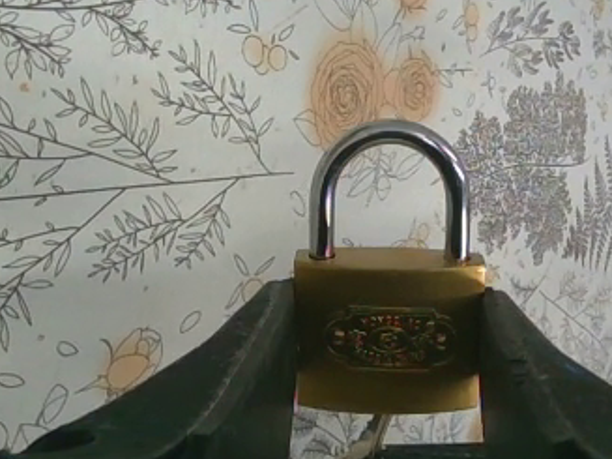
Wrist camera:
[request] Find the distance between the spot at 88,398 and the camera. (Unit: cm)
[reply] 20.7 centimeters.
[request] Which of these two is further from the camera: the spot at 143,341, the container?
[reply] Container not found.
